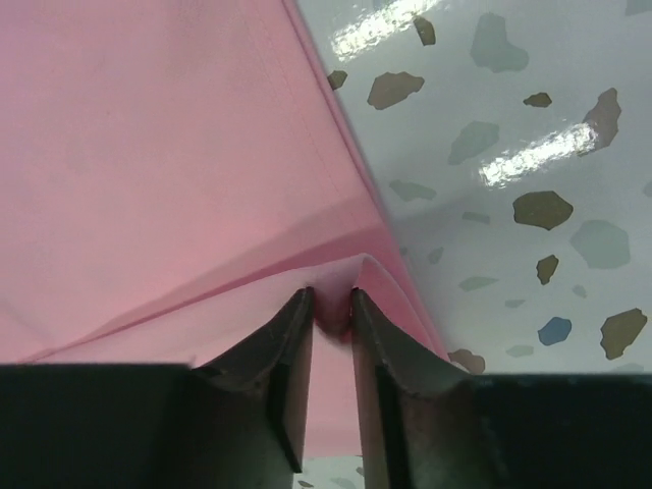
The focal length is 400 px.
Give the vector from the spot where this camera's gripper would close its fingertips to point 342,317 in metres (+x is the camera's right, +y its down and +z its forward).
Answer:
(0.005, 0.009, 0.011)

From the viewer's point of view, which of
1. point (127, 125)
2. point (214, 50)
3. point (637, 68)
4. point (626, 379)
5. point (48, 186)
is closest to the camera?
point (626, 379)

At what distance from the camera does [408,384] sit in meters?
0.06

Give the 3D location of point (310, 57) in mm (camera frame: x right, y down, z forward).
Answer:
(-9, -73, 150)

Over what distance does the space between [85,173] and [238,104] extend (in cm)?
9.3

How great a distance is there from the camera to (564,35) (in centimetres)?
12.9

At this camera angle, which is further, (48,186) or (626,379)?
(48,186)

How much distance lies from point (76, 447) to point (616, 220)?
176 millimetres

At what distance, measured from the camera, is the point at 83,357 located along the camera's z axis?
0.837ft

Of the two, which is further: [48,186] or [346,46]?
[48,186]

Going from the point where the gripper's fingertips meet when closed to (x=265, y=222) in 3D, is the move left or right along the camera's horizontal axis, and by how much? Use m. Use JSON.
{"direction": "left", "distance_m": 0.030}

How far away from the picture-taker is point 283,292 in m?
0.20

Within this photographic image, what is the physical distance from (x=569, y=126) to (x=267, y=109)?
11.3 centimetres

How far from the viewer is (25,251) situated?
230 mm

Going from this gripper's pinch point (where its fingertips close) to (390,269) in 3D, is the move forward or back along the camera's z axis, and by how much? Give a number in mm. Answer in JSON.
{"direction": "forward", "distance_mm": 31}

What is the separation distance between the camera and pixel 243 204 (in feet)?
0.60

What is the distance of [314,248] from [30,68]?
15.2cm

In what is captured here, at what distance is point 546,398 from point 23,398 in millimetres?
42

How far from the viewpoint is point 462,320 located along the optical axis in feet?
0.60

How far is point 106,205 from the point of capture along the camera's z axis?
202 mm

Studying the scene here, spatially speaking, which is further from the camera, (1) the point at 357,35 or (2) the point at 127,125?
(2) the point at 127,125

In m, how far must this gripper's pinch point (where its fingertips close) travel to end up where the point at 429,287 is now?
0.05

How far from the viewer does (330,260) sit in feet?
0.61

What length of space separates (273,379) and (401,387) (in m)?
0.03

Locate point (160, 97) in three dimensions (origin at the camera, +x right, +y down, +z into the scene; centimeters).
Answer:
(-7.5, -6.6, 17.0)

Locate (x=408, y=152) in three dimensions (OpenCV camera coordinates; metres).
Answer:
(0.029, -0.039, 0.157)

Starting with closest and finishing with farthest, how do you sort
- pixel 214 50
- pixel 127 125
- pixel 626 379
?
pixel 626 379 → pixel 214 50 → pixel 127 125
